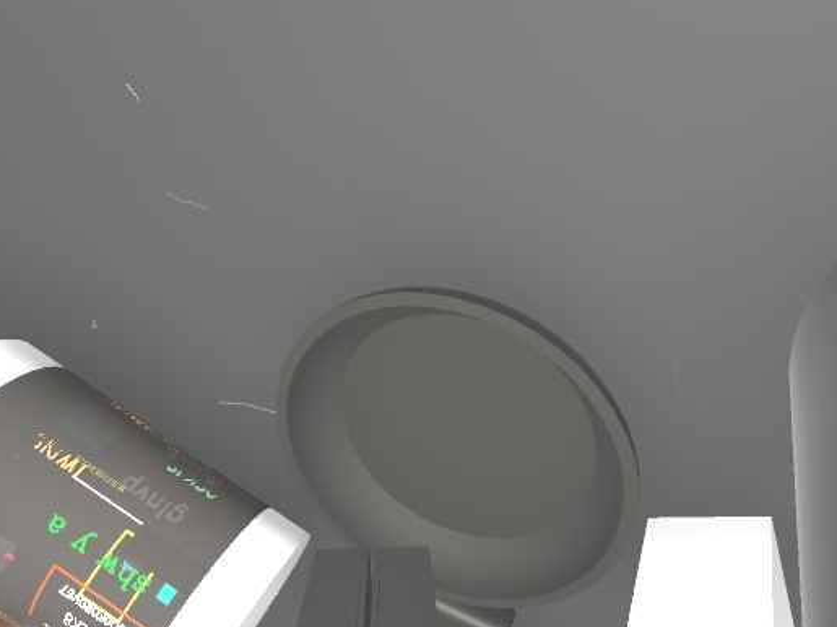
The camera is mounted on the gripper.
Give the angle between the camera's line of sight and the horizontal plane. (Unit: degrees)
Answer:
Approx. 55 deg
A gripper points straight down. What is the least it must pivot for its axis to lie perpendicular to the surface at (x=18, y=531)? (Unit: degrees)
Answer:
Approx. 42 deg
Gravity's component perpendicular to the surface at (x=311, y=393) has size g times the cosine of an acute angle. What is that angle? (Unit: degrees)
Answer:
Approx. 55 deg
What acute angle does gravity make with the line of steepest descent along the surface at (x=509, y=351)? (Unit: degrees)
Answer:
Approx. 90 deg
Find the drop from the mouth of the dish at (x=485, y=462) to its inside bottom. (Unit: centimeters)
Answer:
Approx. 1.4 centimetres
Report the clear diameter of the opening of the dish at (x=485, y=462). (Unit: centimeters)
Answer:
Approx. 8.8 centimetres
